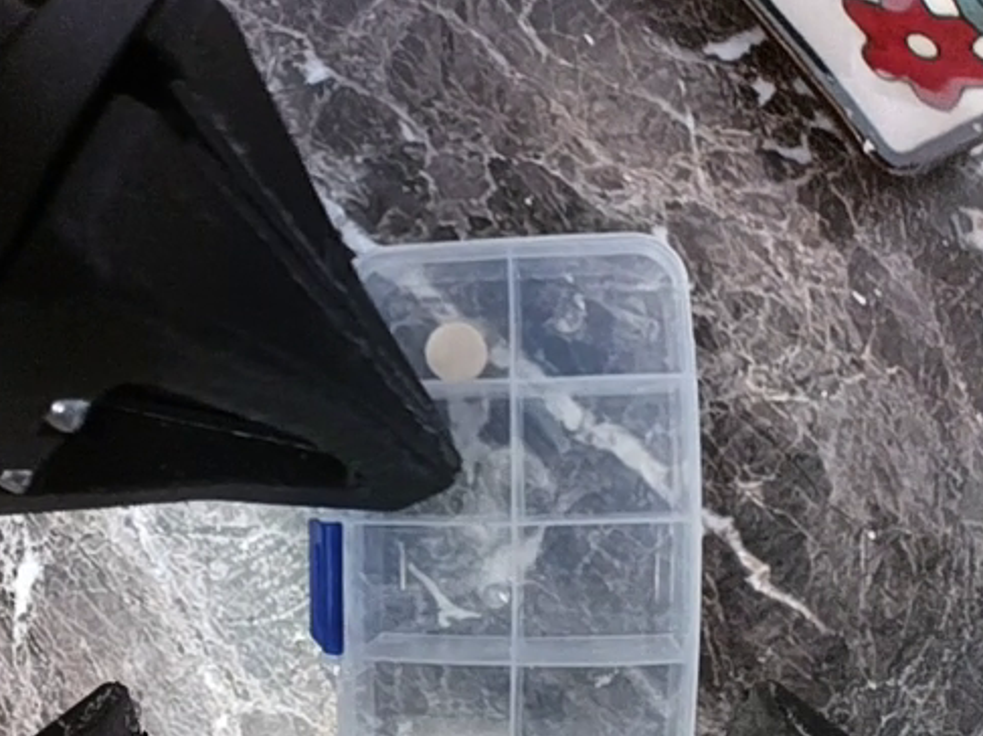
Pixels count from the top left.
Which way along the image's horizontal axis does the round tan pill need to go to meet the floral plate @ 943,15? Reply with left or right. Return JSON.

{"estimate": "right"}

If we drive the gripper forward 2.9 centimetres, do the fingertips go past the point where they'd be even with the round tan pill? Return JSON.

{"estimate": false}

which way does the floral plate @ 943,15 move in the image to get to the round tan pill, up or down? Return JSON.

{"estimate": "down"}

